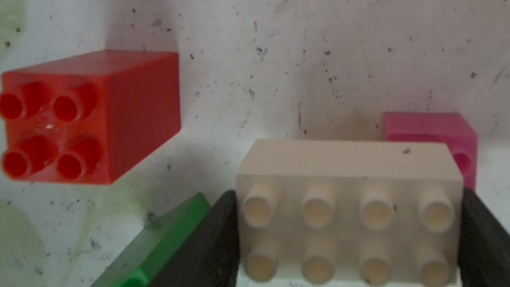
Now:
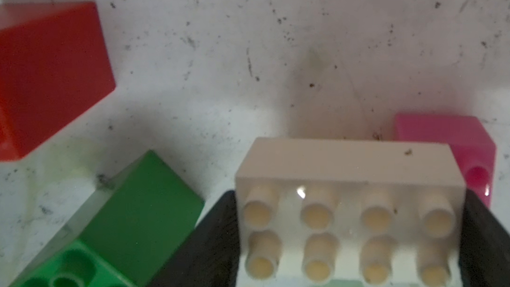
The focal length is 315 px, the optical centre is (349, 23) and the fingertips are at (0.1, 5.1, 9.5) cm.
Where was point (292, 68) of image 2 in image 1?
[337, 124]
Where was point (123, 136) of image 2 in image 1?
[177, 176]
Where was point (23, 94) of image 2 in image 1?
[118, 126]
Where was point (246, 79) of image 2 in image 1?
[295, 131]
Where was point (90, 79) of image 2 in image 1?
[165, 119]
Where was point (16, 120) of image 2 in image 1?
[113, 149]
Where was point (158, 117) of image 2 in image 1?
[212, 161]
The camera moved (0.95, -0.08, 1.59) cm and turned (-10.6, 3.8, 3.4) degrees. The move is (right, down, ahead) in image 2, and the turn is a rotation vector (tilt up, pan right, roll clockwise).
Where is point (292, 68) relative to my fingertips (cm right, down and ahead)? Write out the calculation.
Same point in image 1: (337, 124)
Lens distortion: small
With the camera's turn undone = (337, 124) rotated by (10.6, -3.8, -3.4) degrees = (321, 64)
Parallax in x = 321 - 292 = 29 px
Pixels from centre = 321 - 349 = -28 px
Depth = (focal length · move right - pixels from centre · move ahead) / parallax = (315 · 0.95 - (-28) · 1.59) / 29 = (299.25 - (-44.52)) / 29 = 343.77 / 29 = 11.9 cm
Right of the camera = (x - centre x) · depth / focal length = (292 - 349) · 11.9 / 315 = -2.2 cm
Down from the camera = (y - centre y) · depth / focal length = (68 - 23) · 11.9 / 315 = 1.7 cm
From the fingertips = (right, down, depth) - fingertips = (-2.2, 1.7, 11.9) - (0.1, 5.1, 9.5) = (-2.3, -3.4, 2.4) cm
Between the fingers? no
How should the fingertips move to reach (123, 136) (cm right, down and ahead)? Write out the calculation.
Same point in image 1: (177, 176)
Lens distortion: small
With the camera's turn undone = (177, 176) rotated by (10.6, -3.8, -3.4) degrees = (170, 123)
Parallax in x = 170 - 123 = 47 px
Pixels from centre = 170 - 349 = -179 px
Depth = (focal length · move right - pixels from centre · move ahead) / parallax = (315 · 0.95 - (-179) · 1.59) / 47 = (299.25 - (-284.61)) / 47 = 583.86 / 47 = 12.4 cm
Right of the camera ≈ -8.9 cm
Down from the camera ≈ 4.1 cm
From the fingertips = (right, down, depth) - fingertips = (-8.9, 4.1, 12.4) - (0.1, 5.1, 9.5) = (-9.0, -1.0, 2.9) cm
Between the fingers? no
